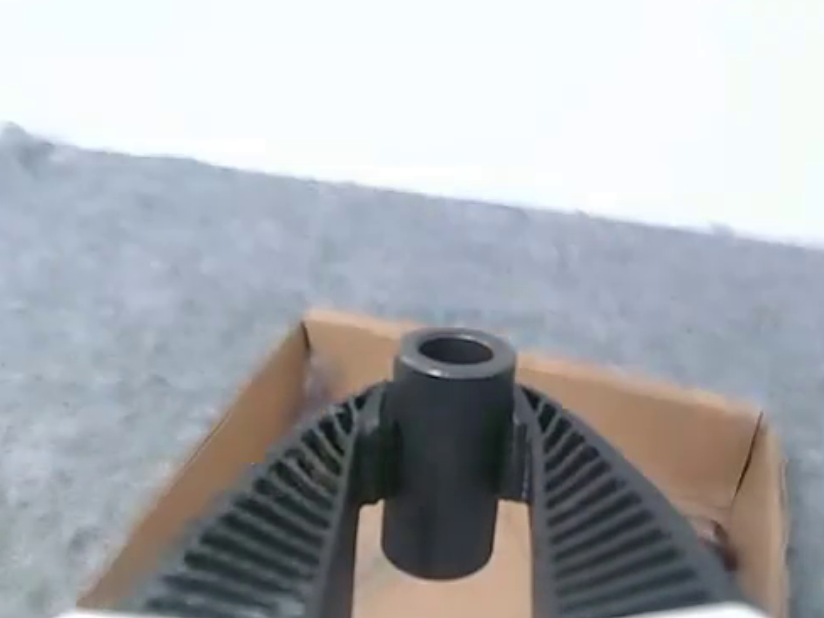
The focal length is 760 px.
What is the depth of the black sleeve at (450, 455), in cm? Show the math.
Physical size: about 3.9 cm
Edges: (444, 578), (458, 329)
Size in the image = sqrt((458 - 444)^2 + (578 - 329)^2) = 249 px
Distance = focal length * physical size / size in the image = 760 * 3.9 / 249 = 11.9 cm
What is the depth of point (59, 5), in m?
0.384
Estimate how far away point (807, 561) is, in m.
0.230
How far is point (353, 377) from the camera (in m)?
0.261
